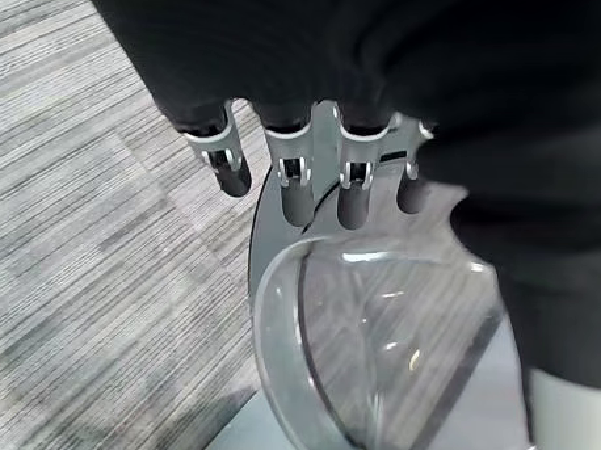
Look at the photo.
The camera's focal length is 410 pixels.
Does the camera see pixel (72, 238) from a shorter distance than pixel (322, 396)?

No.

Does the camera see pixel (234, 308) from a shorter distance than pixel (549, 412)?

No.

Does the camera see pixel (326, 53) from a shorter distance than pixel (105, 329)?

Yes.

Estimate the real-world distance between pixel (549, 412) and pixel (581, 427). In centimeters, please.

0.6

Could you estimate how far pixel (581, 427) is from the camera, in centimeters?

6.8

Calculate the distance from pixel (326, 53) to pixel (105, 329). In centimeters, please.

59.9

